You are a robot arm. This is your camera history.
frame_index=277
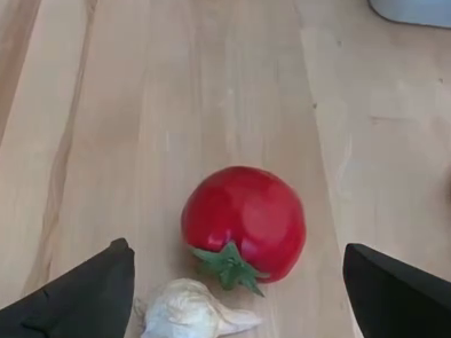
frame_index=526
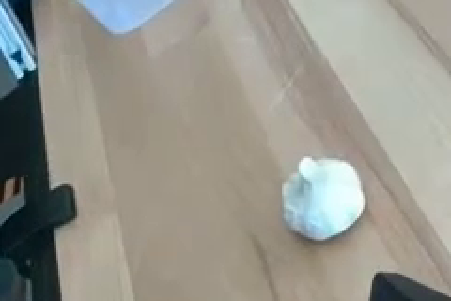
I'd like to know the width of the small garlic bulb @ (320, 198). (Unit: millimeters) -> 35 mm
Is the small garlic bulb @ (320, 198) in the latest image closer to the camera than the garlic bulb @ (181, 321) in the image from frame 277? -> no
